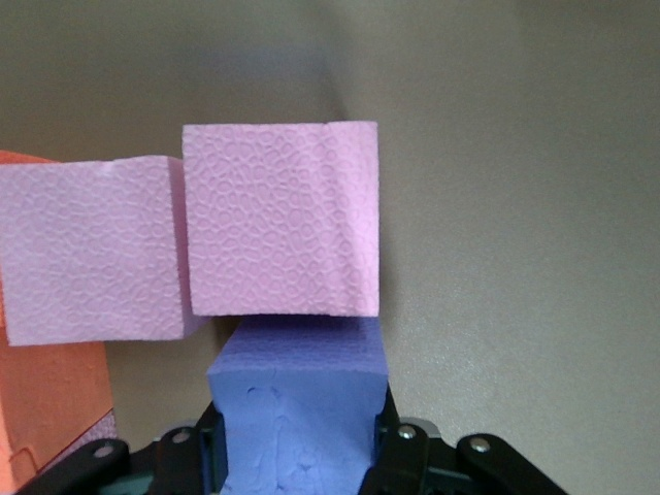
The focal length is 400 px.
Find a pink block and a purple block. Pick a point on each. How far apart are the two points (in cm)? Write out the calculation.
Pink block: pixel (283, 196), depth ≈ 12.2 cm
Purple block: pixel (299, 382), depth ≈ 11.9 cm
Offset across the image ≈ 5.6 cm
Depth offset = 12.2 - 11.9 = 0.3 cm
Distance = √(offset across the image² + depth offset²) = √(5.6² + 0.3²) = 5.6 cm
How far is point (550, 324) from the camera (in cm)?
18.6
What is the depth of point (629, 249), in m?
0.18
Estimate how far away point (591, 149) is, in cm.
17.9
